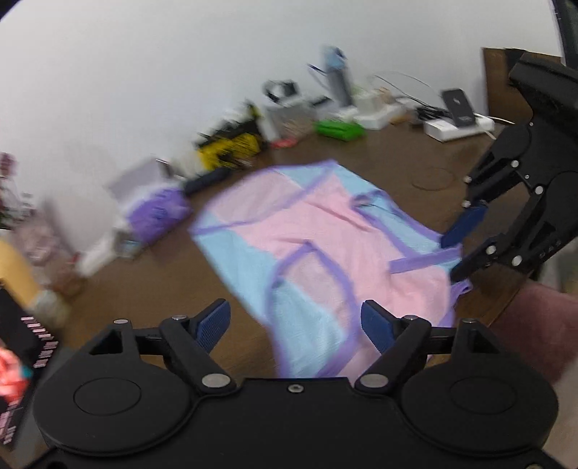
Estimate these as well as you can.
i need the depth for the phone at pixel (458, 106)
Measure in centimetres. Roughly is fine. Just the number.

43

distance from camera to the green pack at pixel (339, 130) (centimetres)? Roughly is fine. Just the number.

62

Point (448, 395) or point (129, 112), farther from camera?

point (129, 112)

